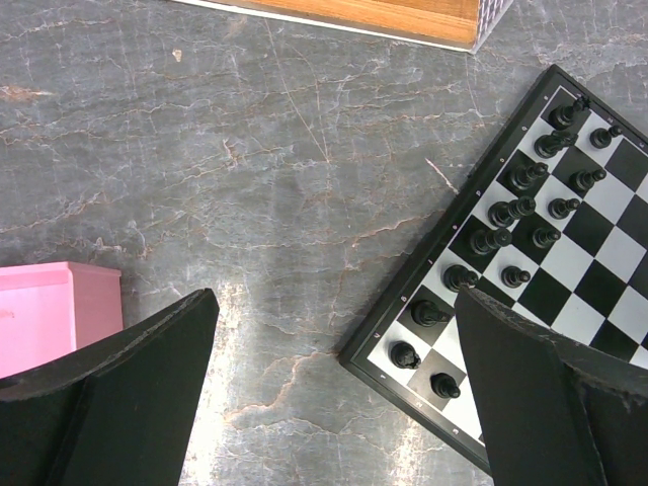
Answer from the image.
The z-distance from the camera to the surface at <76, 343> is twenty-three centimetres.
The surface at <559, 88> is at a depth of thirty-three centimetres.
Relative to the camera, the surface at <162, 376> sits at a depth of ten centimetres.
From the viewpoint of this photo, the surface at <400, 193> is thirty-three centimetres away.
The camera sees the surface at <349, 27> at a depth of thirty-four centimetres.
